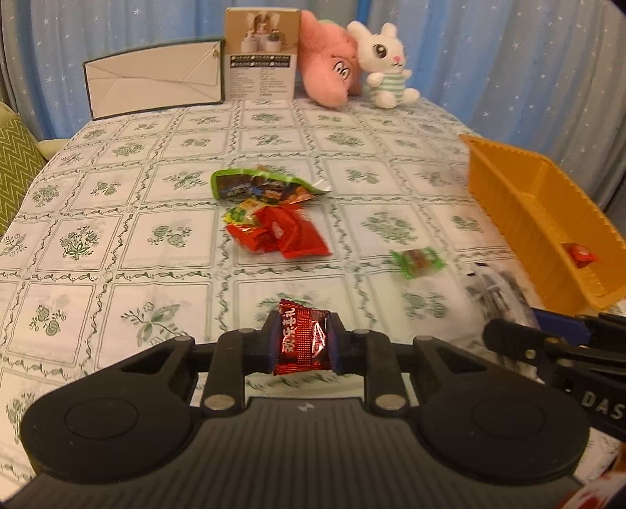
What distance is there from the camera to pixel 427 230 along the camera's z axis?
0.898ft

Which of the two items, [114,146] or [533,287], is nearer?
[533,287]

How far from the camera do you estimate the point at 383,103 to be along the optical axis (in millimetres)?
498

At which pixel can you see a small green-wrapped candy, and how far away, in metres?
[418,262], 0.224 metres

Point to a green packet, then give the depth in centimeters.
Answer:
(266,186), 26.2 centimeters

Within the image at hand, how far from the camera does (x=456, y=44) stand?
2.011 feet

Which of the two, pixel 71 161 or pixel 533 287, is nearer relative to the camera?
pixel 533 287

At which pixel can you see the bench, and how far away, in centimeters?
[116,242], 22.5 centimeters

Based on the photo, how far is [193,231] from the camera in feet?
0.800

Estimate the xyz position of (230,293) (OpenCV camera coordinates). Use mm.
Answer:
(-54, 33, 205)

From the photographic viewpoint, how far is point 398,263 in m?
0.232

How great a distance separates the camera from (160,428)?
4.7 cm

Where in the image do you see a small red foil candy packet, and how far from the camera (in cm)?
(300, 341), 12.8 cm

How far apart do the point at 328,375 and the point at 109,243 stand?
0.215 m

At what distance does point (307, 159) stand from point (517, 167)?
0.315 metres

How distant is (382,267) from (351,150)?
0.198m

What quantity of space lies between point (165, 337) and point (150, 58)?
1.565ft

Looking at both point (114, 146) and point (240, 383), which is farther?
point (114, 146)

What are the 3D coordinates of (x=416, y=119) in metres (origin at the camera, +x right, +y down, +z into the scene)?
(0.219, -0.252, 0.507)

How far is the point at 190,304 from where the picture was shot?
19.4 centimetres

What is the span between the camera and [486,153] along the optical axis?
1.062 ft
